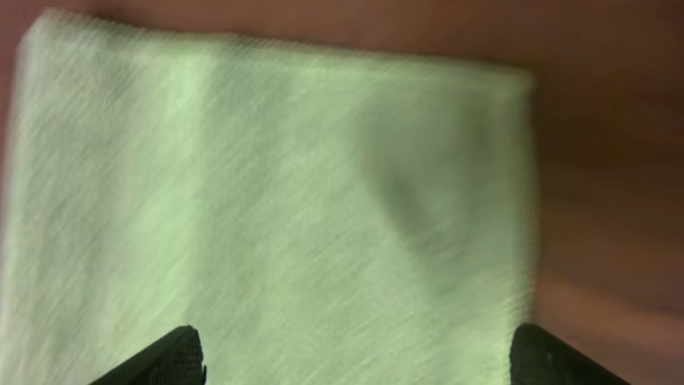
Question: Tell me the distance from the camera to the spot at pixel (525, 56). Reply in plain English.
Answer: Depth: 6 inches.

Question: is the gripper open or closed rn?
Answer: It's open, with the two dark fingertips well apart.

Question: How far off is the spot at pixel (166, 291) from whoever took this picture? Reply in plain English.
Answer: 7 inches.

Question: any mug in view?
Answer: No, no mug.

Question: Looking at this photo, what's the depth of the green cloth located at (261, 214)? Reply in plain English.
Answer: Approximately 7 inches.

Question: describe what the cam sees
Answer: A blurry close-up of a light green cloth lying on a dark reddish-brown surface, with two black gripper fingertips at the bottom corners.

